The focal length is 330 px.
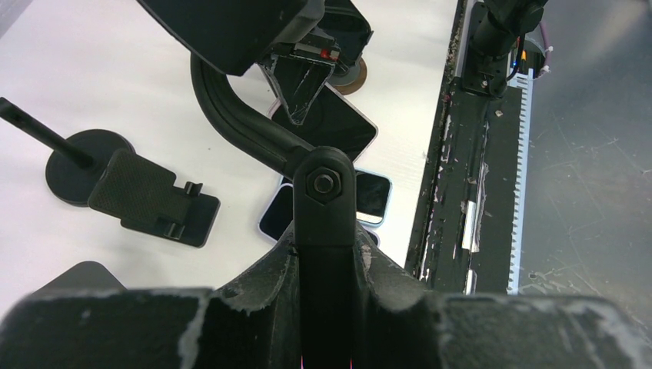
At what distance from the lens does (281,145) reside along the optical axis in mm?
103

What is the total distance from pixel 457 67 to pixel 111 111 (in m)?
0.549

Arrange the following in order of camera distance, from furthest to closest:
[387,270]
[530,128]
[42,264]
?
[530,128] > [42,264] > [387,270]

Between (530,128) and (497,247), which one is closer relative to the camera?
(497,247)

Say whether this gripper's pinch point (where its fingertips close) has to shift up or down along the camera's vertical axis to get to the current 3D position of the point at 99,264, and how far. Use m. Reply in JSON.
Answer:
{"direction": "down", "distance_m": 0.054}

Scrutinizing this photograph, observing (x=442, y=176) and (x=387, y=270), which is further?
(x=442, y=176)

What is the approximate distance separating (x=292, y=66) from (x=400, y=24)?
0.358 meters

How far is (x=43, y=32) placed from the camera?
538 millimetres

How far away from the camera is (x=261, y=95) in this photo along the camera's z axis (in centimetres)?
51.4

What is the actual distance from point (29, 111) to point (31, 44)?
0.130m

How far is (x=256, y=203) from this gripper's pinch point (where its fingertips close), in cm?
31.9

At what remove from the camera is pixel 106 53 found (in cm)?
52.9

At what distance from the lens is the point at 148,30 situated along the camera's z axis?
550 mm

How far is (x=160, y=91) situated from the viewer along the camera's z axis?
0.508 meters

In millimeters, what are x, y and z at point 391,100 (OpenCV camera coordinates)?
(95, -134, 523)

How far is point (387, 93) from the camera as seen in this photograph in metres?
0.528

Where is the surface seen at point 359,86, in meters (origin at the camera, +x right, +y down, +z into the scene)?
(0.045, -0.157, 0.526)

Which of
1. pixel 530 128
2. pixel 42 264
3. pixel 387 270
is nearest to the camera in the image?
pixel 387 270

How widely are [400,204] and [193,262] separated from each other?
0.929 ft

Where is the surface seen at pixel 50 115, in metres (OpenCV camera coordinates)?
(-0.415, -0.103, 0.485)

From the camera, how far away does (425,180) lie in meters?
0.480

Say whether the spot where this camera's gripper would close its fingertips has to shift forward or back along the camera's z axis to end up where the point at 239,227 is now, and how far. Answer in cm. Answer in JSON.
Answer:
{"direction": "forward", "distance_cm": 29.0}

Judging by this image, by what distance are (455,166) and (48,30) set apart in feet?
2.254

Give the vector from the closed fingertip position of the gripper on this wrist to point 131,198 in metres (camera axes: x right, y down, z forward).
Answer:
(-0.207, -0.005, 0.195)

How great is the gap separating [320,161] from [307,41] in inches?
8.88

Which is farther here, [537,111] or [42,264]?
[537,111]

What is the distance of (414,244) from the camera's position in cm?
44.5
